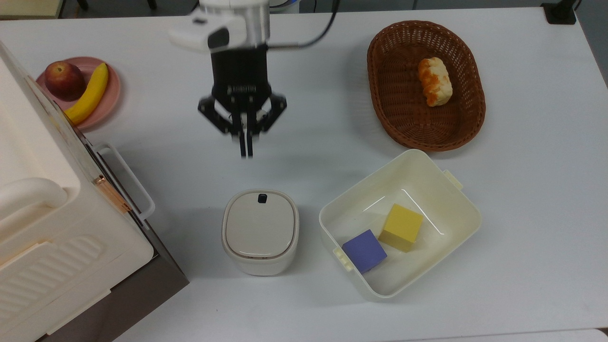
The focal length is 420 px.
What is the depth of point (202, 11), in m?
0.52
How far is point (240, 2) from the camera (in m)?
0.50
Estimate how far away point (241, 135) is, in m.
0.63
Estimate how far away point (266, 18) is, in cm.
53.2
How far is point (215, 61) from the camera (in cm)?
55.3
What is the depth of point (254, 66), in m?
0.55
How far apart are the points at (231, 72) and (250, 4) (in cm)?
8.9
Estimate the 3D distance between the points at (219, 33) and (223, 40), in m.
0.01
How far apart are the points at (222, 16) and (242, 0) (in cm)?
3.1
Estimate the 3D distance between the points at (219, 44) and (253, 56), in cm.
5.7
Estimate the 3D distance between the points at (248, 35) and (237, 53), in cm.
2.8
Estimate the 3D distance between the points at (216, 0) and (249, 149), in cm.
22.3
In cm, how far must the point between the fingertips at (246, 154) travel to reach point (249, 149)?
1.9
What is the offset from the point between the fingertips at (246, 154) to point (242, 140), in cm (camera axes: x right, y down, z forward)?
-0.2, -2.0, -2.6
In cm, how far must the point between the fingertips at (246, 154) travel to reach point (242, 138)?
3.7
